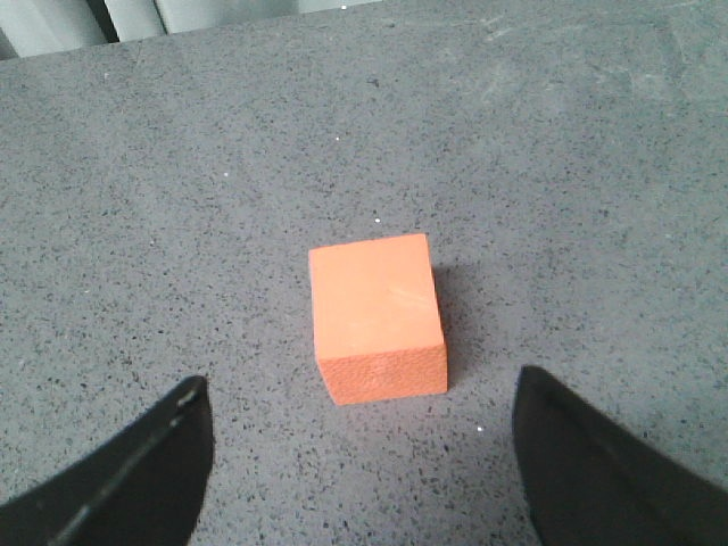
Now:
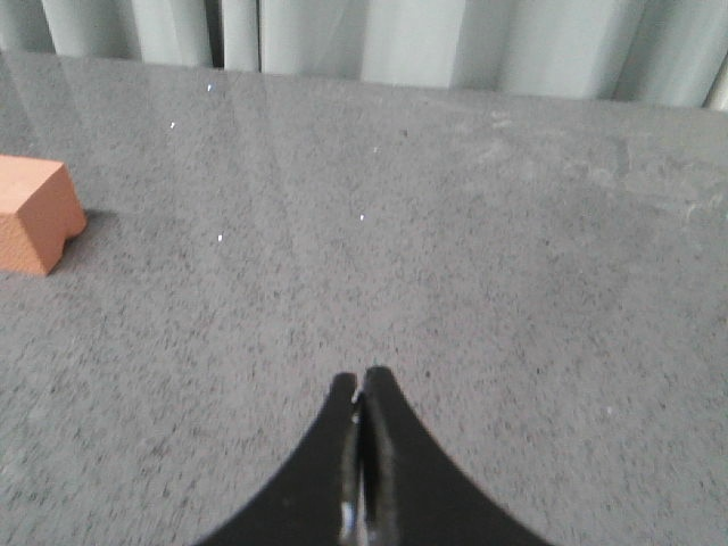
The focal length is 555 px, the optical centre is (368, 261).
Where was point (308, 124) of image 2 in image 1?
[247, 100]
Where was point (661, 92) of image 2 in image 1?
out of view
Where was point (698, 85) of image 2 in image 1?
out of view
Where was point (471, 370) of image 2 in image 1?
hidden
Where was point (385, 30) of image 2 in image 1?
out of view
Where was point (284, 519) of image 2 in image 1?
on the gripper
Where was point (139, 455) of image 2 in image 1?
out of view
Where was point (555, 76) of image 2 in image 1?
out of view
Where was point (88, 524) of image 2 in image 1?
out of view
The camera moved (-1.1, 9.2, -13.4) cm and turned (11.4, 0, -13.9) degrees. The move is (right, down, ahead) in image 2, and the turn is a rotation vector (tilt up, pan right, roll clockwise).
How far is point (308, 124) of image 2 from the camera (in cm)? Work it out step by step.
Match in image 1: (247, 100)
Lens distortion: small
Corrected for the turn = (247, 100) rotated by (-11.4, 0, 13.9) degrees = (279, 191)
Parallax in y = 191 - 124 = 67 px
Pixels from centre = 191 - 261 = -70 px
Depth = (focal length * move down - pixels from centre * move ahead) / parallax = (555 * 9.2 - (-70) * (-13.4)) / 67 = (5106 - 938) / 67 = 4168 / 67 = 62.2 cm
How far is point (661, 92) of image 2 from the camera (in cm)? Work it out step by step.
Match in image 1: out of view, so can't triangulate
Depth by eye ≈ 68.1 cm
